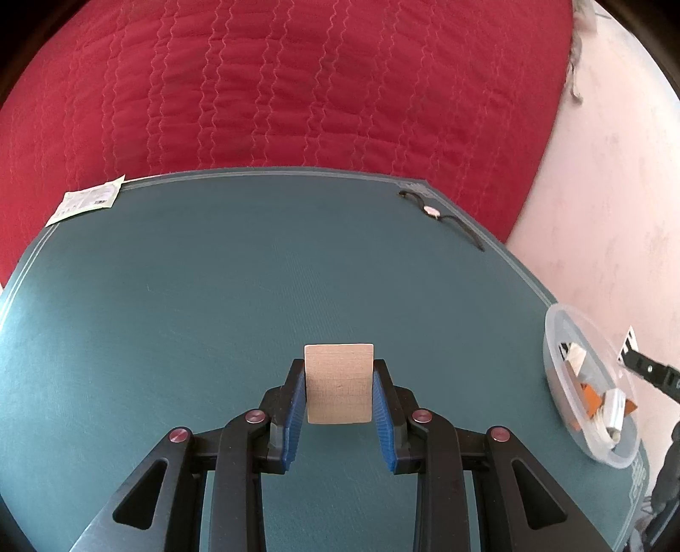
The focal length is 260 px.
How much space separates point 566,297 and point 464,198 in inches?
19.84

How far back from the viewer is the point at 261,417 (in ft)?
0.263

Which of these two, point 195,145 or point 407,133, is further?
point 407,133

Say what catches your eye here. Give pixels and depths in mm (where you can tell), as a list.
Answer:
- red quilt [298, 85]: 343 mm
- wristwatch [442, 215]: 395 mm
- tan wooden block [339, 384]: 112 mm
- paper label [87, 202]
- teal mat [191, 297]: 185 mm

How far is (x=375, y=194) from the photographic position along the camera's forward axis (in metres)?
0.412

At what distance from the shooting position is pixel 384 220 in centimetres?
34.7

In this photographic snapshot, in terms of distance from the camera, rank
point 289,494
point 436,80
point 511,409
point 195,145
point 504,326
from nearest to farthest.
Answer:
point 289,494, point 511,409, point 504,326, point 195,145, point 436,80

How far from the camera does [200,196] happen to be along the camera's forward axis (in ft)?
0.992

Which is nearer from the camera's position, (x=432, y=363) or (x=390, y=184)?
(x=432, y=363)

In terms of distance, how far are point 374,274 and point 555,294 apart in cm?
83.7

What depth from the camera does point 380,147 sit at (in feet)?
1.565

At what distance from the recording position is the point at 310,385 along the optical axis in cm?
11.3

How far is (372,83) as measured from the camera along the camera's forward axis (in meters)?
0.371

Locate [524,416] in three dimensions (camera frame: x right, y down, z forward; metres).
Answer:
(0.153, 0.099, 0.167)

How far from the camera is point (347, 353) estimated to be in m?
0.112

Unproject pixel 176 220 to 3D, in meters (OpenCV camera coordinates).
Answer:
(-0.194, -0.091, 0.253)

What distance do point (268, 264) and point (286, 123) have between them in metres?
0.323

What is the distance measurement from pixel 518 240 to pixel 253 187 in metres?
0.930
